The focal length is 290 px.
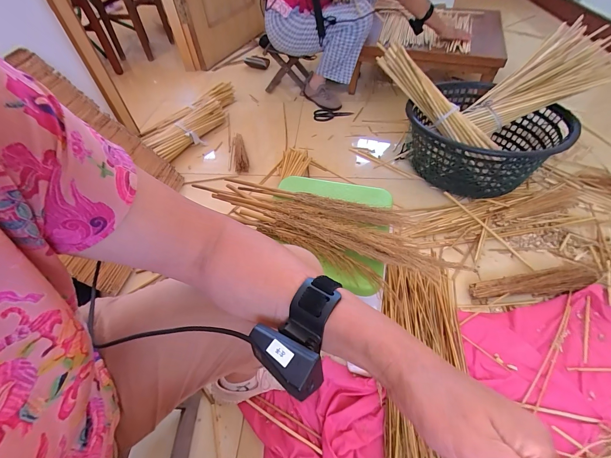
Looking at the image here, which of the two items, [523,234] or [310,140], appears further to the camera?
[310,140]

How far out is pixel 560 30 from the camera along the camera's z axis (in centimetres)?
93.0

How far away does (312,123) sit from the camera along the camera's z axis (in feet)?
4.93

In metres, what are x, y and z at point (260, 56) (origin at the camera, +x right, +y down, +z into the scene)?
(-0.276, -1.053, 1.750)

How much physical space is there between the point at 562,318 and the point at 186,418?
91.6 centimetres

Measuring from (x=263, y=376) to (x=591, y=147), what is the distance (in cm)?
150.0

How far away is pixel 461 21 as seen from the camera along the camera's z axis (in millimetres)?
1477

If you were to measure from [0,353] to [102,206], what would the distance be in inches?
4.39

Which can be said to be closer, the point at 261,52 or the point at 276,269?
the point at 276,269

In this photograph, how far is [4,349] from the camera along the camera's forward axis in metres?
0.19

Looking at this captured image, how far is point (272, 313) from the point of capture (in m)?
0.27

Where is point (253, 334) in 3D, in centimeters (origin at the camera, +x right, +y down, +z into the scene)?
(-4.6, 9.4, 25.4)

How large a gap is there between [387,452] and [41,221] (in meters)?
0.66

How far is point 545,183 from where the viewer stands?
1.03m

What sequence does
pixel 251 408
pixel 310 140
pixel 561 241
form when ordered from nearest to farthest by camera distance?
pixel 251 408
pixel 561 241
pixel 310 140

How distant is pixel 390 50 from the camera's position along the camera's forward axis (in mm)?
947

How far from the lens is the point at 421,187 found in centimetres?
106.9

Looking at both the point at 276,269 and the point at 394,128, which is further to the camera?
the point at 394,128

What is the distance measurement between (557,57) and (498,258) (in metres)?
0.67

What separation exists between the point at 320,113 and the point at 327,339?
1396 millimetres

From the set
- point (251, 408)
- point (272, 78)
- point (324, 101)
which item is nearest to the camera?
point (251, 408)

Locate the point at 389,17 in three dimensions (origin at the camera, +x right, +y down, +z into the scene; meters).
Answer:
(0.413, -1.043, 1.415)

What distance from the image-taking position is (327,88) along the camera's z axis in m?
1.45
